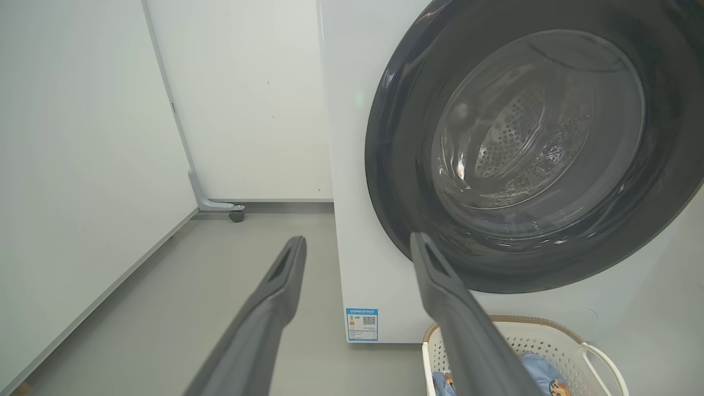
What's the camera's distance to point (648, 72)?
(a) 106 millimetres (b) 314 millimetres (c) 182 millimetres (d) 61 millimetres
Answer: b
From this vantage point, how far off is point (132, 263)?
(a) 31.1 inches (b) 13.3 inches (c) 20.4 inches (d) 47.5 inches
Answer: a
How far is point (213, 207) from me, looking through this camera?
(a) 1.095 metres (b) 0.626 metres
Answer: a
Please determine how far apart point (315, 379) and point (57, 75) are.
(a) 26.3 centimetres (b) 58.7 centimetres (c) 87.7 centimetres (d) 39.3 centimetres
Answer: c
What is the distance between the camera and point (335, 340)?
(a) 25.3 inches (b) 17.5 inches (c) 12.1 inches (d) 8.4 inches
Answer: a
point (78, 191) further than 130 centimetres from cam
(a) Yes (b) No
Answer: b
